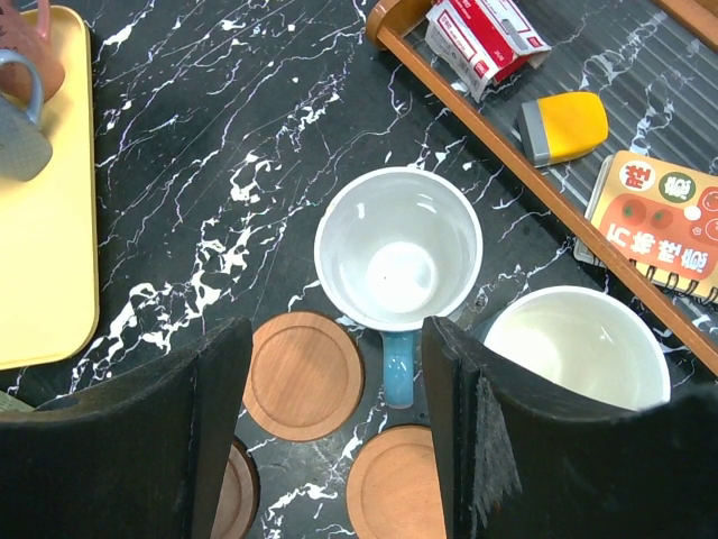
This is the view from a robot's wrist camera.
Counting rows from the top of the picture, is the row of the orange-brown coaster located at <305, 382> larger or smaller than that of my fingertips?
The row number is larger for the orange-brown coaster located at <305, 382>.
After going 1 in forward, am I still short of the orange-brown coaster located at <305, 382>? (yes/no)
yes
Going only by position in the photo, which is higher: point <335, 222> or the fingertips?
In the photo, point <335, 222> appears higher than the fingertips.
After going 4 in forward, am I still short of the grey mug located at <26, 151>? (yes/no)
yes
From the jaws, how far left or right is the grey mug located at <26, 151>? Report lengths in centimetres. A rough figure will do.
25 cm to the left to line up with the grey mug located at <26, 151>.
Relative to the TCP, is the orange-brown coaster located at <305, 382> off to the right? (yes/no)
no
